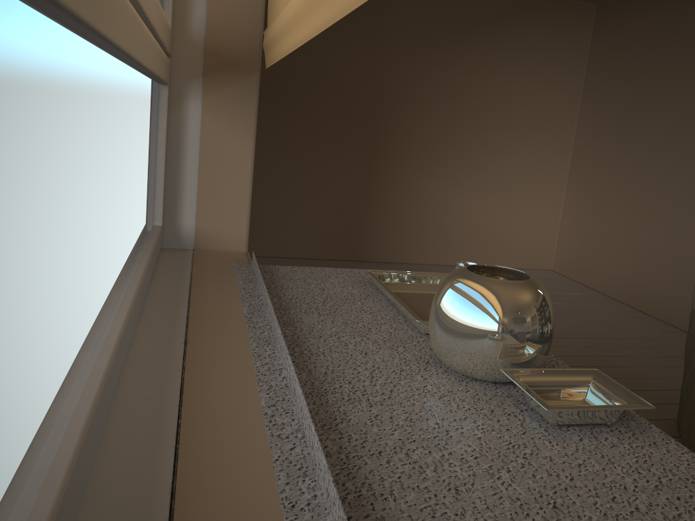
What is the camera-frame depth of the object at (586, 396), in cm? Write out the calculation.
Opposite edges: (501, 369), (654, 407)
Physical size across the line of sight ≈ 26.2 cm
Size in the image = sqrt((654 - 501)^2 + (407 - 369)^2) = 158 px
Focal length ≈ 600 px
Distance = focal length * physical size / size in the image = 600 * 26.2 / 158 = 99.5 cm
